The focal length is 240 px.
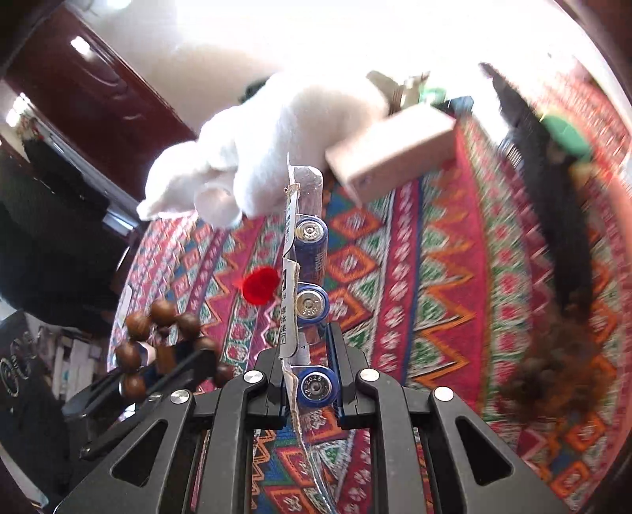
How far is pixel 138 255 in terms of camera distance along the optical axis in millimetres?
420

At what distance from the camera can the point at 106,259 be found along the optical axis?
60.19 inches

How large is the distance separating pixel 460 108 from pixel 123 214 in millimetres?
2091

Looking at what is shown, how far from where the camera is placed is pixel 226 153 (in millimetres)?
241

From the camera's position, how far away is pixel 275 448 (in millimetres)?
139

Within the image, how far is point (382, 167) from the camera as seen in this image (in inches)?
6.95

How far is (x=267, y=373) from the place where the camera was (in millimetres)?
84

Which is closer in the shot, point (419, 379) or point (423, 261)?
point (419, 379)

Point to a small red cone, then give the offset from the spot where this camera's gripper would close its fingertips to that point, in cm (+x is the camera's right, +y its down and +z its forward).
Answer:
[260, 285], offset (-4.5, -2.2, 7.7)

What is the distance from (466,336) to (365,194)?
13.3cm

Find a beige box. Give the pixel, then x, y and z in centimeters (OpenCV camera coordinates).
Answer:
(395, 150), at (6.7, -9.4, 16.9)

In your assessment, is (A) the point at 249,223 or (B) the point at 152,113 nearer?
(A) the point at 249,223

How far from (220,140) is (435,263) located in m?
0.251

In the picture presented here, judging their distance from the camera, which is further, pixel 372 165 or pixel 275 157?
pixel 275 157

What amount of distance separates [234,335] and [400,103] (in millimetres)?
319

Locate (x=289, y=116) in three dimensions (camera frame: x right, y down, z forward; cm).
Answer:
(-2.0, -14.3, 19.6)

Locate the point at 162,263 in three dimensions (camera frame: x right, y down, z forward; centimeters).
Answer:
(-23.7, -0.9, 33.6)

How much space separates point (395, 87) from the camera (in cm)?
22.0

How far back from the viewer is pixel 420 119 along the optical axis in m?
0.171

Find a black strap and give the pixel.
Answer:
(553, 190)
